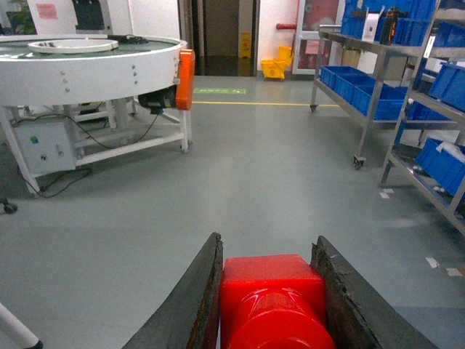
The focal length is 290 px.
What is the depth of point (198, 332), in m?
0.069
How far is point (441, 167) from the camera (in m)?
1.648
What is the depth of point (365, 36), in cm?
238.3
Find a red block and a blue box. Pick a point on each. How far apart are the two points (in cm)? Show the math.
Red block: at (272, 294), depth ≈ 8.2 cm
Blue box: at (441, 165), depth ≈ 165.0 cm
Offset in the image plane ≈ 116.3 cm
Depth offset = 165.0 - 8.2 = 156.8 cm
Total distance = sqrt(offset in the image plane^2 + depth offset^2) = sqrt(116.3^2 + 156.8^2) = 195.2 cm
